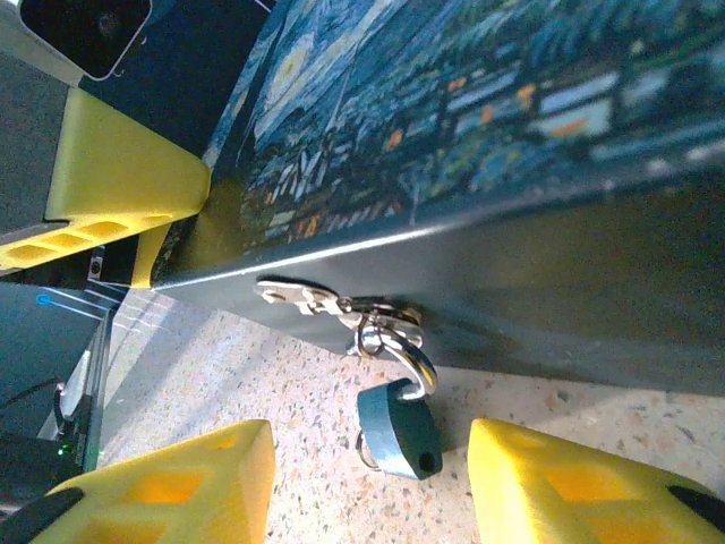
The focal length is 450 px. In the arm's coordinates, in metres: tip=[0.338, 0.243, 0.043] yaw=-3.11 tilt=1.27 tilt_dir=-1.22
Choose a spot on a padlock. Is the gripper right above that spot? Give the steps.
Padlock: pixel (399, 430)
Where the gripper would land: (471, 472)
Error right in the picture ≈ -0.007 m
Error up in the picture ≈ 0.007 m
Picture right, in the arm's axes = (cos(yaw), sin(yaw)) = (cos(-3.11), sin(-3.11)) = (-1.000, -0.032)
Picture up, in the arm's axes = (-sin(yaw), cos(yaw)) = (0.032, -1.000)
Move = error right * picture right + error up * picture up = -0.007 * (-1.000, -0.032) + 0.007 * (0.032, -1.000) = (0.007, -0.007) m
New position = tip + move = (0.338, 0.243) + (0.007, -0.007) = (0.345, 0.236) m
Distance to move = sqrt(0.007^2 + (-0.007)^2) = 0.010 m
Lined up (within 0.02 m)? 0.010 < 0.02, so yes
